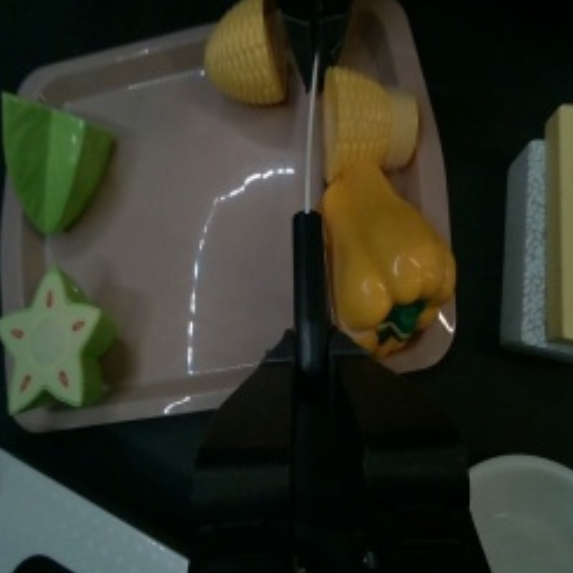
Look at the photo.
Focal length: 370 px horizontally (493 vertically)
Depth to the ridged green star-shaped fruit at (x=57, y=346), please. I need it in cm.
15.7cm
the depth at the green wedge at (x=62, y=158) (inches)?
6.7in
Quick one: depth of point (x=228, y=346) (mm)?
180mm
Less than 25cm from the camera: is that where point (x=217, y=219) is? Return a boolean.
true
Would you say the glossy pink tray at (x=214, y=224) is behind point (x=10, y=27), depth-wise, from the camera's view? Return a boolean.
false
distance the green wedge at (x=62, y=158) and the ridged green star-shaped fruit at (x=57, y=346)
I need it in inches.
2.6in
